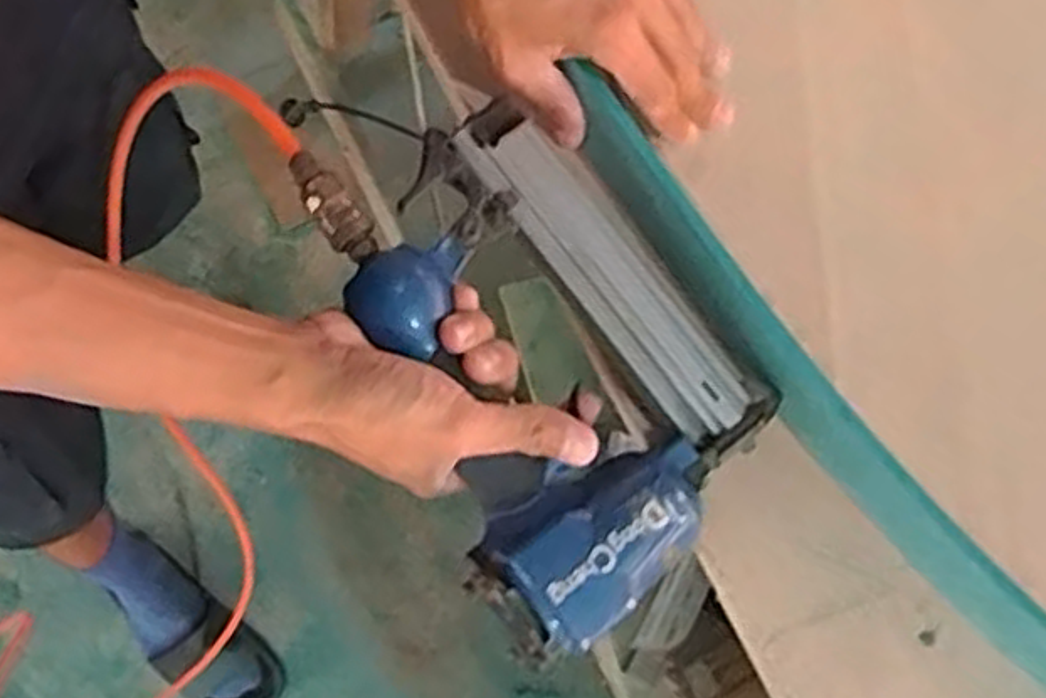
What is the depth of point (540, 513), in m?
0.46
